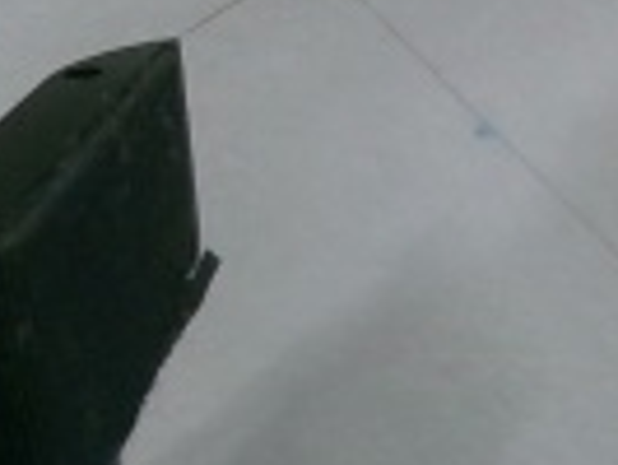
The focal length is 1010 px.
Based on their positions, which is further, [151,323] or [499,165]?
[499,165]

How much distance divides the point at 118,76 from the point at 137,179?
11 mm

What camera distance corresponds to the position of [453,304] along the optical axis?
0.140m

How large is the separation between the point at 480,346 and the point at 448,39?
0.051m

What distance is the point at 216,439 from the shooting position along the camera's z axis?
13.4 cm

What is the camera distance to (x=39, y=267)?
0.079 metres

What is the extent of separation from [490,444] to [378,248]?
32mm

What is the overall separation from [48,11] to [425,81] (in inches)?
2.35

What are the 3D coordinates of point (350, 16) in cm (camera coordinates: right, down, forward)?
(0.7, -3.5, 16.2)

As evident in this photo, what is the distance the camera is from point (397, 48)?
159mm

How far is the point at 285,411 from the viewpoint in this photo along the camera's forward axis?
0.444 feet

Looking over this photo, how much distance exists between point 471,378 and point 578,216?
3.0cm

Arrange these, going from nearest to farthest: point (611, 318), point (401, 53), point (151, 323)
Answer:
point (151, 323) < point (611, 318) < point (401, 53)

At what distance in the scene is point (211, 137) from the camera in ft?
0.504

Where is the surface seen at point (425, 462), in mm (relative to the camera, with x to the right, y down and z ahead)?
(15, 30, 131)

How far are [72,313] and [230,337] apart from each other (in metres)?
0.057

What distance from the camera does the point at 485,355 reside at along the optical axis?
13.7cm

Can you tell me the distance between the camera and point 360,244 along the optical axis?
14.5 centimetres

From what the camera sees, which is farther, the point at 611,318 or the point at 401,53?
the point at 401,53

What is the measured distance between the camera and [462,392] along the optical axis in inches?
5.31

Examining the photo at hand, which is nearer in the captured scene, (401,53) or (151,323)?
(151,323)

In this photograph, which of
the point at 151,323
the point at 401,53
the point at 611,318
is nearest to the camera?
the point at 151,323

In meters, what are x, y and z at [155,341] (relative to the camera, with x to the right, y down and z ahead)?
(-0.014, 0.011, 0.103)
